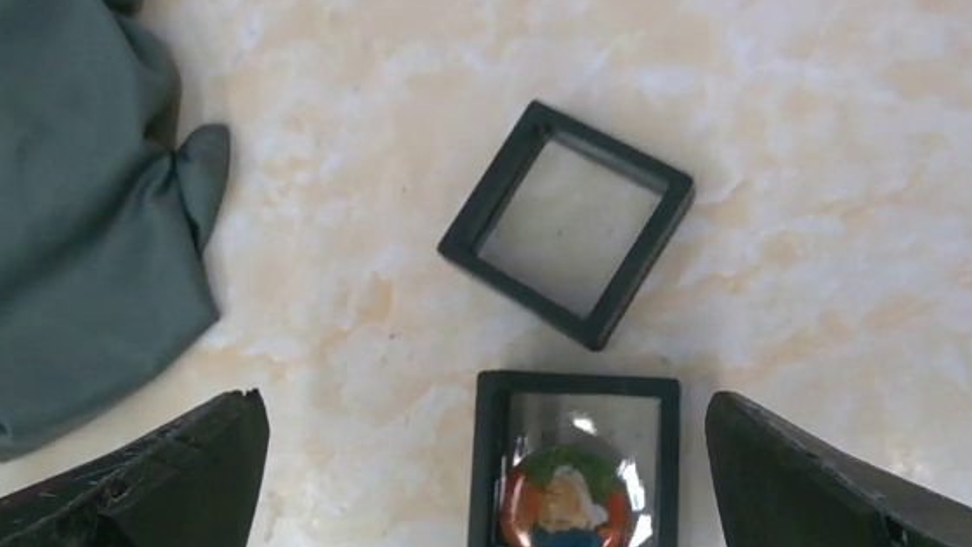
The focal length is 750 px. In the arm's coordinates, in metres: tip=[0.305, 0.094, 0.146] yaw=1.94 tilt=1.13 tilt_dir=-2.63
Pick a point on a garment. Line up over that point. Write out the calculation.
Garment: at (21, 238)
Where the gripper would land: (593, 445)
Error right in the picture ≈ -0.223 m
Error up in the picture ≈ 0.082 m
Picture right, in the arm's axes = (cos(yaw), sin(yaw)) = (cos(1.94), sin(1.94)) = (-0.361, 0.933)
Picture up, in the arm's axes = (-sin(yaw), cos(yaw)) = (-0.933, -0.361)
Move = error right * picture right + error up * picture up = -0.223 * (-0.361, 0.933) + 0.082 * (-0.933, -0.361) = (0.004, -0.238) m
New position = tip + move = (0.305, 0.094) + (0.004, -0.238) = (0.309, -0.144) m
Length of the move = sqrt(0.004^2 + (-0.238)^2) = 0.238 m
Lined up before moving (within 0.02 m)? 0.238 >= 0.02, so no
